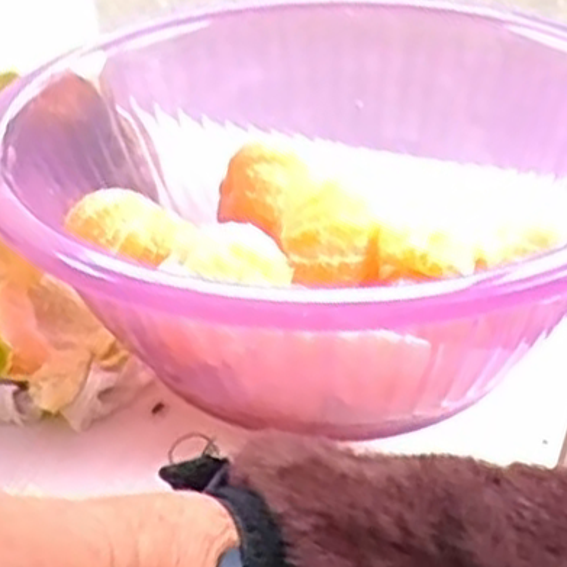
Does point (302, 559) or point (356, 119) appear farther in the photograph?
point (356, 119)

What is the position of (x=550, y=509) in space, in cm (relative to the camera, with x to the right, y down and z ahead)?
(8.2, 6.9, 30.1)

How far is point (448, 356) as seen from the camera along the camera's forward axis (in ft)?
1.385

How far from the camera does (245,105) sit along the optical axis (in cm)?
61.7

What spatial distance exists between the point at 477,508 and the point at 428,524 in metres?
0.021

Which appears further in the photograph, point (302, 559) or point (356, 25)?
point (356, 25)

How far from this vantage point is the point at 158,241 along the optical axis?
16.82 inches

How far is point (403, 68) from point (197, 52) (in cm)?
11.8

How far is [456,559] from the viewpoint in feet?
0.909

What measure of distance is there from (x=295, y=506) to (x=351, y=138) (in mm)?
398

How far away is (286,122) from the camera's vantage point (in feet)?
2.082

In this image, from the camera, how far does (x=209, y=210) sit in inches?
22.71

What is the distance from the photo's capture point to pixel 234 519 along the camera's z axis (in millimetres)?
273

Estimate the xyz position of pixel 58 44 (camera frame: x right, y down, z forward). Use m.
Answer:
(-0.148, -0.157, 0.675)

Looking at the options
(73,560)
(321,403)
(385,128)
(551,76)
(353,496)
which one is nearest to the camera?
(73,560)

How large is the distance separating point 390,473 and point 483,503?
0.096 ft

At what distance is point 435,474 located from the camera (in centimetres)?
29.8

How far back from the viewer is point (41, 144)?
1.639ft

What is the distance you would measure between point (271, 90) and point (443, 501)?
364mm

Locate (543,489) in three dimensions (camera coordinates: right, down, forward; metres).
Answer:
(0.081, 0.064, 0.307)

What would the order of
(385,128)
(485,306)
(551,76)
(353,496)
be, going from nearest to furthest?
1. (353,496)
2. (485,306)
3. (551,76)
4. (385,128)

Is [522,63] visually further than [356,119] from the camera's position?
No

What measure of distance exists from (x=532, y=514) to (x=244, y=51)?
0.357 metres
